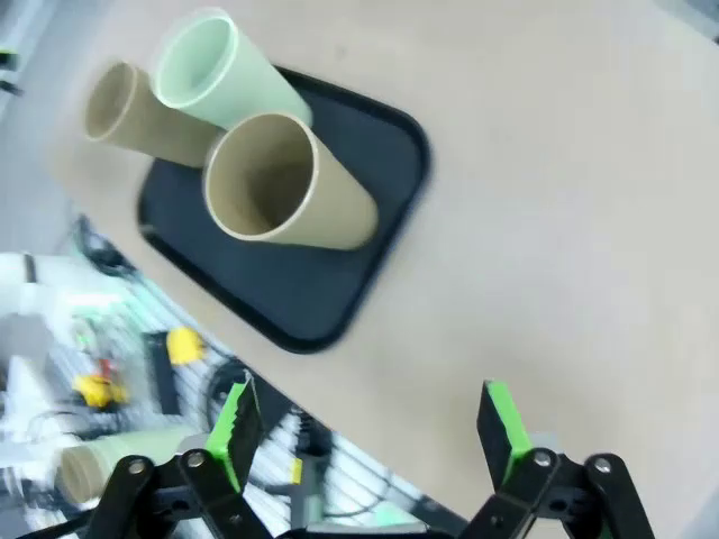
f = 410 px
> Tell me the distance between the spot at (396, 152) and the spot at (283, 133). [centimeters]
approx. 13.9 centimeters
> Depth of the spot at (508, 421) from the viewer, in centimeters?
approx. 11.1 centimeters
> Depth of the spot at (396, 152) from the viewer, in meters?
approx. 0.379 meters
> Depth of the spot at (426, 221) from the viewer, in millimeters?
approx. 376 millimeters
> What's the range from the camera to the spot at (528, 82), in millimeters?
approx. 346 millimeters
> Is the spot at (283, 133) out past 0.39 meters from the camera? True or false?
false
